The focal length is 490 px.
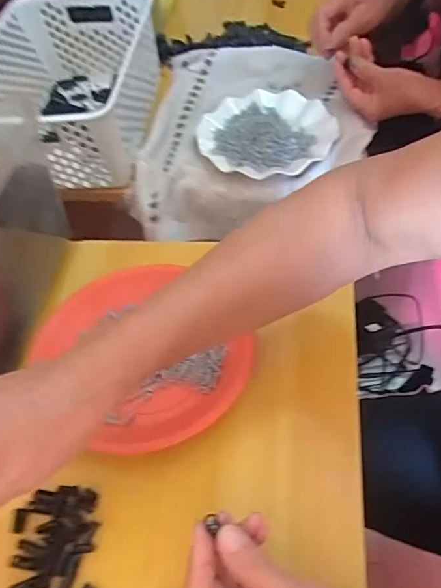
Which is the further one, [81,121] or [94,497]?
[81,121]

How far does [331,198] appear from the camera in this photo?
346mm

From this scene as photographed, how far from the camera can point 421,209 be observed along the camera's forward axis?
0.311 meters

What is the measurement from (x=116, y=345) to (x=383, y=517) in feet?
1.220

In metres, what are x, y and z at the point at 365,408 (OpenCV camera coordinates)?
(0.169, 0.134, 0.528)

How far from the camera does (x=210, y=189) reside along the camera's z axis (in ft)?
2.178

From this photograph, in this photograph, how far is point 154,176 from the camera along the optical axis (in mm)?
685

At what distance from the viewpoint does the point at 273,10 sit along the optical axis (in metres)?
0.996

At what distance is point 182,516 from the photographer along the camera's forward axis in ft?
1.284

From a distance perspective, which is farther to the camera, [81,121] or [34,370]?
[81,121]

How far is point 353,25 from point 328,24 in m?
0.040

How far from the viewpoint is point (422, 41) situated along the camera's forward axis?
83.0cm

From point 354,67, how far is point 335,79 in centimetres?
6.7

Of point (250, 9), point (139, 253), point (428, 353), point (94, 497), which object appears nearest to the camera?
point (94, 497)

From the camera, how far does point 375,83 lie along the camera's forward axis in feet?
2.243

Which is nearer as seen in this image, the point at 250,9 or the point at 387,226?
the point at 387,226

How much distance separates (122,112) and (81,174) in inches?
3.73

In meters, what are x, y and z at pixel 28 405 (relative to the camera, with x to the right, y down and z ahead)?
(-0.098, 0.062, 0.271)

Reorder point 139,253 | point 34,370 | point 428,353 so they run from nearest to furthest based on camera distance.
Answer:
point 34,370 → point 139,253 → point 428,353

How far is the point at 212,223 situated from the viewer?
2.252 feet

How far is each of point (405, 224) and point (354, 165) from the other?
0.222 feet

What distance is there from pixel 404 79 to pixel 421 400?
1.430 ft

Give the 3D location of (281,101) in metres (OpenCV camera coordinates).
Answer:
(0.098, -0.275, 0.753)
